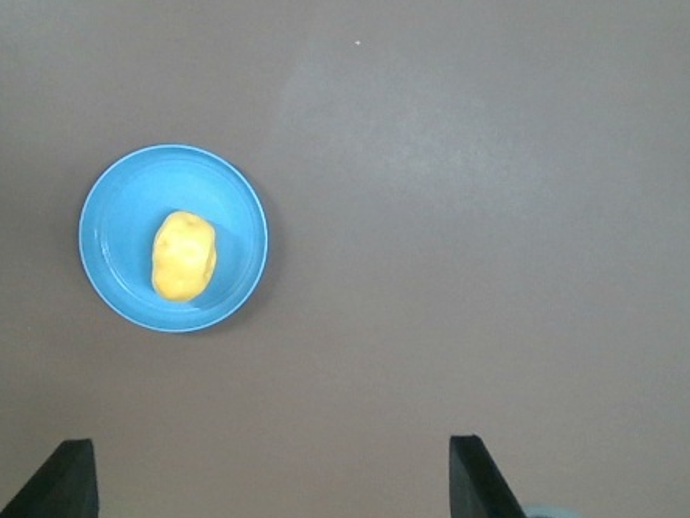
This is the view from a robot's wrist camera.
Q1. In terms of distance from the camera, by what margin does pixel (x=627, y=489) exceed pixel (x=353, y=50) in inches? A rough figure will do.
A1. 4 inches

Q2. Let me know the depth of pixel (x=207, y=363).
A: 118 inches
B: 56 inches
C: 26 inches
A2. C

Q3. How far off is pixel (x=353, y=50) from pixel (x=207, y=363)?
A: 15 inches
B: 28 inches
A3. A

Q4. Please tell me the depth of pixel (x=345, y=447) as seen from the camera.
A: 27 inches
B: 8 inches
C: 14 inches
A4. A

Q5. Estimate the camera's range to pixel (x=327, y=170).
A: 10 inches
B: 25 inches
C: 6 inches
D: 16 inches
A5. B

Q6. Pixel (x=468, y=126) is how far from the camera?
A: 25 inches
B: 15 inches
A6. A

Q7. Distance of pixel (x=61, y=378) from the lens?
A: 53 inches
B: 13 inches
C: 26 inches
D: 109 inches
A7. C

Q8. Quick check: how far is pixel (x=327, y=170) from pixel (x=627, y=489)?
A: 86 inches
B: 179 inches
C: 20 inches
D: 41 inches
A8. C

